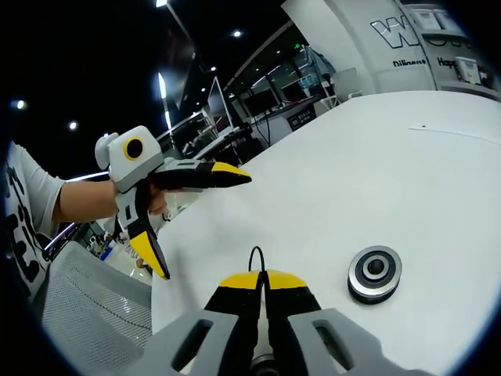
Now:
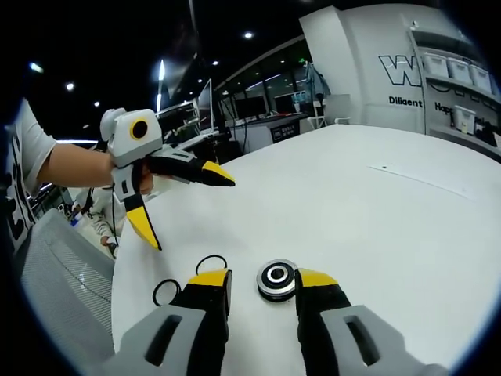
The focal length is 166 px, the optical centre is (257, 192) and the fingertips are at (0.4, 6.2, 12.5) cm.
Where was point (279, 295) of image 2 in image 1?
[378, 295]
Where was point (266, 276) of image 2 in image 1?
[361, 271]
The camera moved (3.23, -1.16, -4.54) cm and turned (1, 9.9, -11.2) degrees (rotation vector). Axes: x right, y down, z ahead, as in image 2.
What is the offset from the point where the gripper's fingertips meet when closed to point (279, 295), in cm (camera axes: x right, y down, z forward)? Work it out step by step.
In image 1: (378, 295)
Lens distortion: too large to triangulate
Depth ≈ 12.6 cm
Right of the camera ≈ 1.9 cm
Down from the camera ≈ 9.0 cm
From the fingertips = (right, down, depth) − fingertips = (1.9, 9.0, 12.6) − (0.4, 6.2, 12.5) = (1.5, 2.8, 0.1) cm
Between the fingers? no
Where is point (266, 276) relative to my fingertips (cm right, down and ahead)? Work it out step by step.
In image 1: (361, 271)
Lens distortion: too large to triangulate
Depth ≈ 14.2 cm
Right of the camera ≈ 0.9 cm
Down from the camera ≈ 7.9 cm
From the fingertips = (right, down, depth) − fingertips = (0.9, 7.9, 14.2) − (0.4, 6.2, 12.5) = (0.5, 1.7, 1.7) cm
Between the fingers? no
